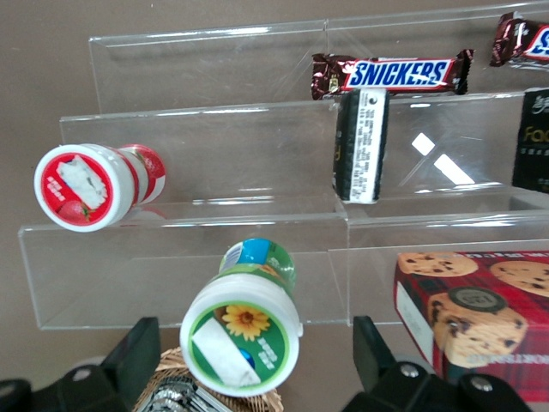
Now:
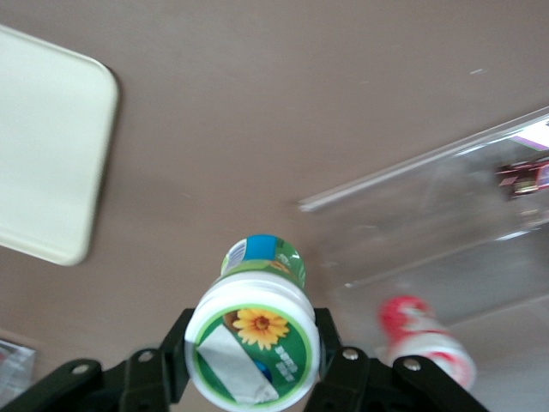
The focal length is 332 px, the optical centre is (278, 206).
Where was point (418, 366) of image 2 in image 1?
on the gripper
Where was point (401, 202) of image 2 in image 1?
[213, 81]
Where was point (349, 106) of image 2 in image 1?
out of view
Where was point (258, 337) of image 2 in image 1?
moved
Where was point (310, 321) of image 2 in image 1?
moved
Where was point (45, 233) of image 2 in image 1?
out of view
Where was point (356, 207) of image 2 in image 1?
[164, 69]
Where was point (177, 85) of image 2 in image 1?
out of view
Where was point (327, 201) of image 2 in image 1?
[133, 51]
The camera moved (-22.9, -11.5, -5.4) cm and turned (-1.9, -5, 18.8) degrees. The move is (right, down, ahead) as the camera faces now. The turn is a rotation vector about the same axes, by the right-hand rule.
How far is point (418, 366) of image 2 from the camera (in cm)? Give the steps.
Match in image 1: it moves with the camera, so can't triangulate
Depth by eye ≈ 9.7 cm
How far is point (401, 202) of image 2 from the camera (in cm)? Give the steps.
Match in image 1: (213, 81)
Lens distortion: small
Without the rotation = (213, 81) rotated by (1.9, 5, -18.8) degrees = (203, 94)
Shift in x = 203 - 401 = -198 px
Pixels from centre = 203 - 278 = -75 px
Depth = (focal length · move right - pixels from centre · move ahead) / shift = (332 · (-22.9) - (-75) · (-5.4)) / (-198) = (-7602.8 - 405) / (-198) = -8007.8 / (-198) = 40.4 cm
